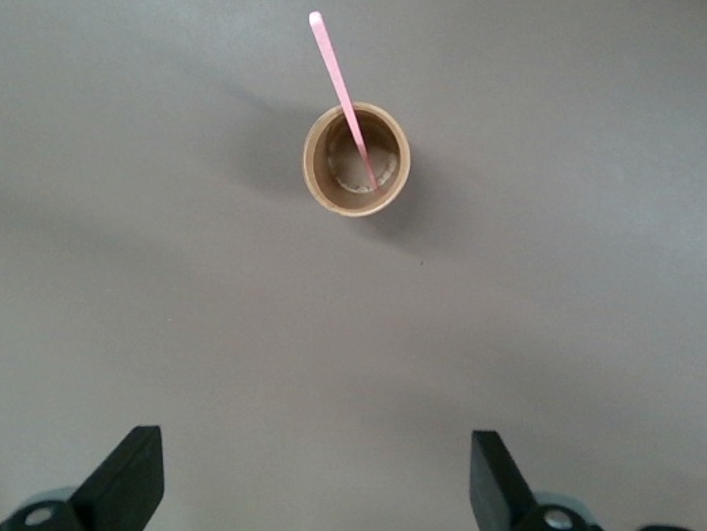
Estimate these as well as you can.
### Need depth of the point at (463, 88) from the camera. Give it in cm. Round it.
49 centimetres.

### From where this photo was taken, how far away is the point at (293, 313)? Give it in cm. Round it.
55 centimetres.

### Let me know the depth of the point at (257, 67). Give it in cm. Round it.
49 centimetres.

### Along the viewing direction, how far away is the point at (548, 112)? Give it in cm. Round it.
49 centimetres.

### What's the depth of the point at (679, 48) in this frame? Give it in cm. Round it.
47 centimetres.

